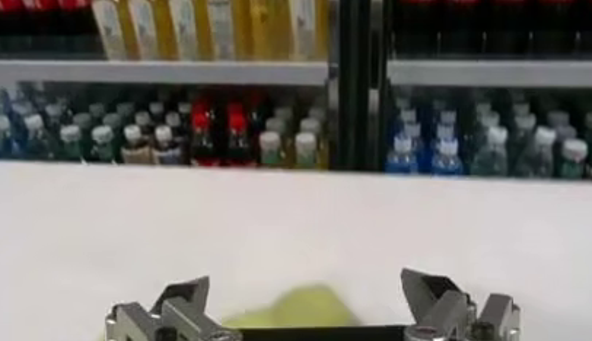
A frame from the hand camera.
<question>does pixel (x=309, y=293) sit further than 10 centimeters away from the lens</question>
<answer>Yes</answer>
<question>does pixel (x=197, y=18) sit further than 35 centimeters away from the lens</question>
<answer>Yes</answer>
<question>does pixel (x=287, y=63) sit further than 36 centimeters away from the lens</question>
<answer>Yes</answer>
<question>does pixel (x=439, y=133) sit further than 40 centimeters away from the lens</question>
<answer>Yes</answer>
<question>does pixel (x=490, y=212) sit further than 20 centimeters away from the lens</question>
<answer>Yes</answer>
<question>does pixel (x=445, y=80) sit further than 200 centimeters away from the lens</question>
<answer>No</answer>
